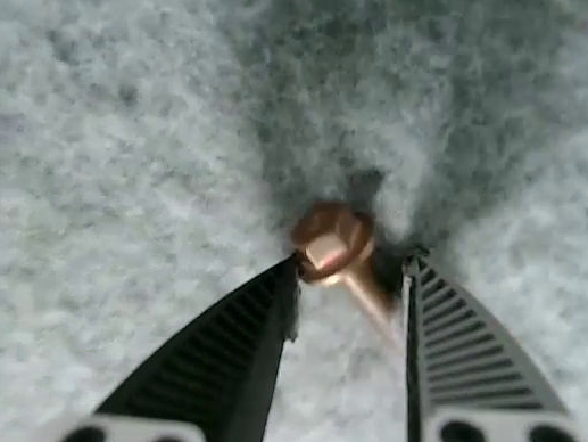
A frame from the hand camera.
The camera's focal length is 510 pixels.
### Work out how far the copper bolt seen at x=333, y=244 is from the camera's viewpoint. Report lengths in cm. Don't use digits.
eleven centimetres

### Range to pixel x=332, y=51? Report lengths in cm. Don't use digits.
ten centimetres

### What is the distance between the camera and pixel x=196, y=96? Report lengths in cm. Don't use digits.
eleven centimetres

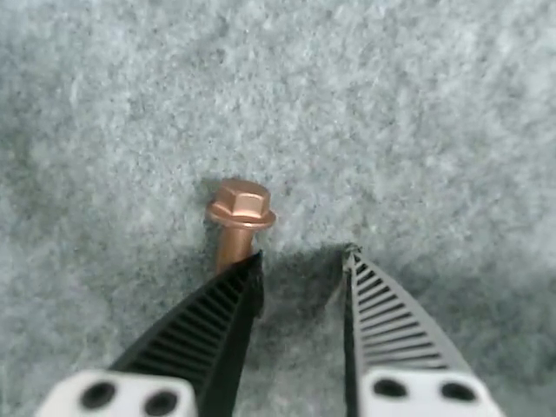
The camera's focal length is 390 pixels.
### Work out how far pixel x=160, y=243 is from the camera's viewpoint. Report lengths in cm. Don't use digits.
thirteen centimetres

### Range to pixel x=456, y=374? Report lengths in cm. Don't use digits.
seven centimetres

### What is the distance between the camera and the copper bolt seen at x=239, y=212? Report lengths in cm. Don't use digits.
eleven centimetres

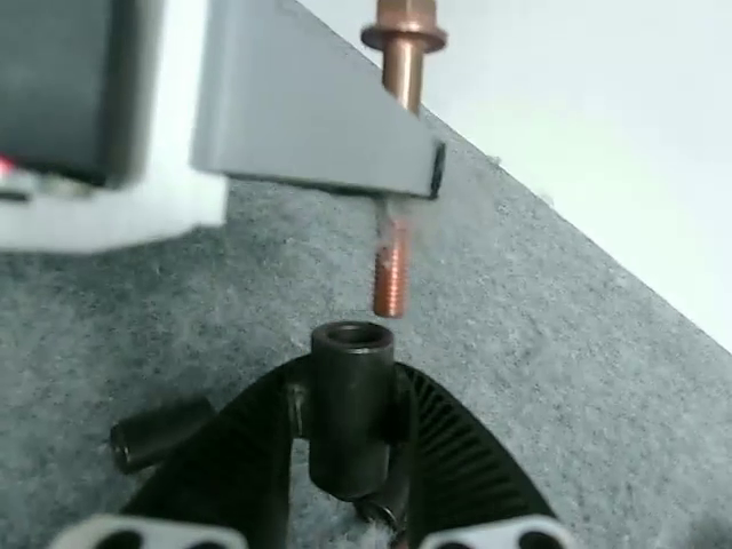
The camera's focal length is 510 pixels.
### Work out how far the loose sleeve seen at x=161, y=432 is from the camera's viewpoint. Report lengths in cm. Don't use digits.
nineteen centimetres

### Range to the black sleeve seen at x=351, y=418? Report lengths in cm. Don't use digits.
eleven centimetres

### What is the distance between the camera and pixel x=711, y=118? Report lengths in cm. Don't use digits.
thirty-nine centimetres

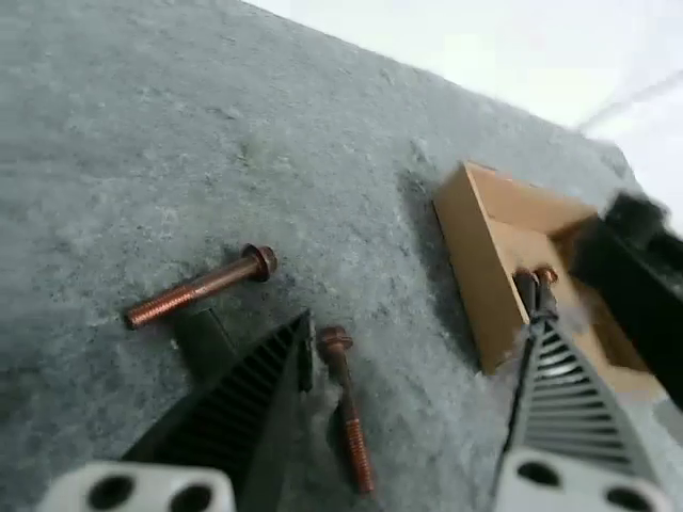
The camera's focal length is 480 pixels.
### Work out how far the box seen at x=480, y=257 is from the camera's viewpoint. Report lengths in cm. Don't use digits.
thirty centimetres

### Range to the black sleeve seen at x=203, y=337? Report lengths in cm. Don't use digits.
twenty centimetres

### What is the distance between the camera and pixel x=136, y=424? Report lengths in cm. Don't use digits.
eighteen centimetres

